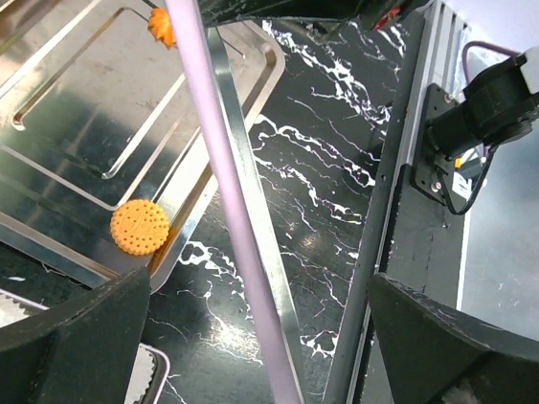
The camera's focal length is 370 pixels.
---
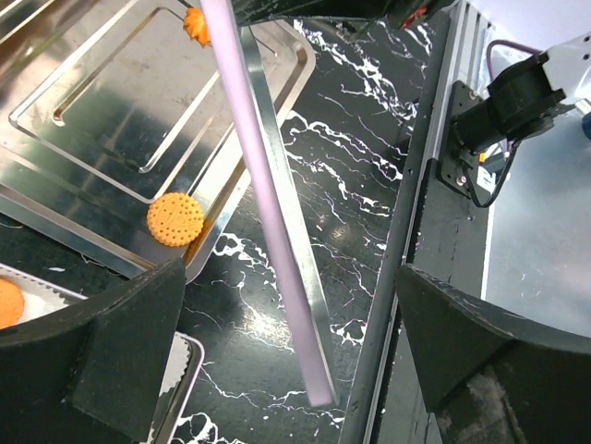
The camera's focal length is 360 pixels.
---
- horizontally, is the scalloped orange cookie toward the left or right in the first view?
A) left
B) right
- A
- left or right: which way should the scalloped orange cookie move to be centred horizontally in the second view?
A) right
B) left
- A
